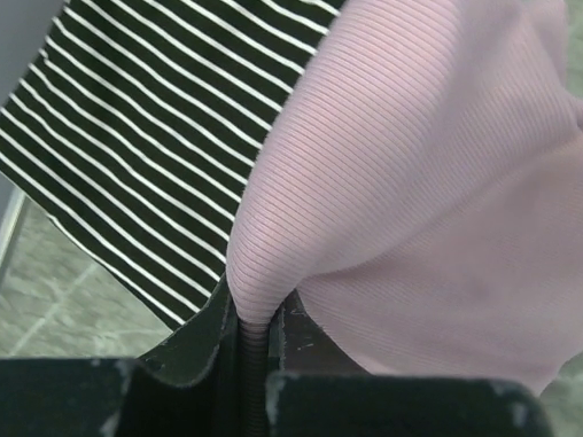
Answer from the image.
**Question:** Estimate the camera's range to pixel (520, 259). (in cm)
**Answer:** Maybe 17.4 cm.

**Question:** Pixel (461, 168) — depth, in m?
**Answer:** 0.138 m from the camera.

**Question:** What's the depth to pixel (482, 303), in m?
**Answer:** 0.173 m from the camera.

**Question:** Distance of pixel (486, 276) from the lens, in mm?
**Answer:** 171 mm, roughly.

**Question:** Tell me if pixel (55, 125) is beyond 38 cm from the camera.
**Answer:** no

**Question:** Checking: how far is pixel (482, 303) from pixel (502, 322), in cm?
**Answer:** I'd say 1.4 cm.

